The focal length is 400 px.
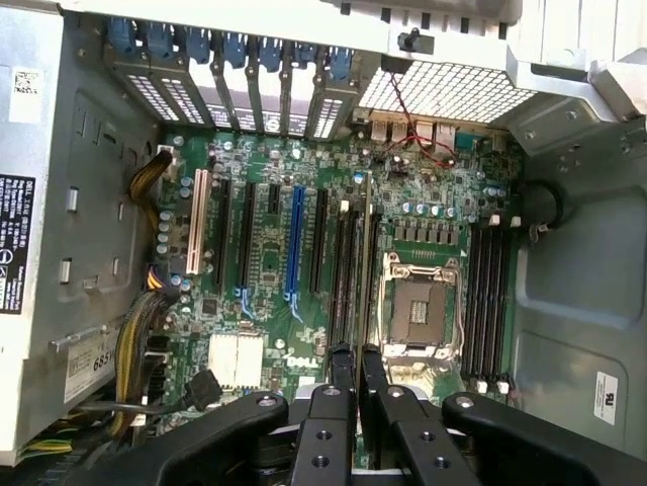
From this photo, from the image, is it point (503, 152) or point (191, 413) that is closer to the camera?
point (191, 413)

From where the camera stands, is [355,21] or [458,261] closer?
[355,21]

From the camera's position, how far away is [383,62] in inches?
8.80

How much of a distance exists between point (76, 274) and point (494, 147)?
0.33 meters

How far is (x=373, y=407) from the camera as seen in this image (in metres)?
0.12

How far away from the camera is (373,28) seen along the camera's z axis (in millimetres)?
202

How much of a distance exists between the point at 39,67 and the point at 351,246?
0.24 metres

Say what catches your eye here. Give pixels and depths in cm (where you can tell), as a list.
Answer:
- ram [363,263]
- processor socket [417,309]: 35.6 cm

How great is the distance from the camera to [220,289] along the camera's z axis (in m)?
0.34

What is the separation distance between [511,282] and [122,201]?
33.3cm

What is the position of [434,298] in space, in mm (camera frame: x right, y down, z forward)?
(100, 45, 357)

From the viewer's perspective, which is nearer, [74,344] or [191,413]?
[74,344]

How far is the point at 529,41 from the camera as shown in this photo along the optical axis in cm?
39.3

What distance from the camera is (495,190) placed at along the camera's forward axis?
36.2 centimetres

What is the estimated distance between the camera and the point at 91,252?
237 mm

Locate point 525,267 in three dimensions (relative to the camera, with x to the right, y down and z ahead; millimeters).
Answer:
(186, 19, 363)

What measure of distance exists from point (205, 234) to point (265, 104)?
0.12 metres

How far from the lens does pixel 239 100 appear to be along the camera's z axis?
0.902 ft
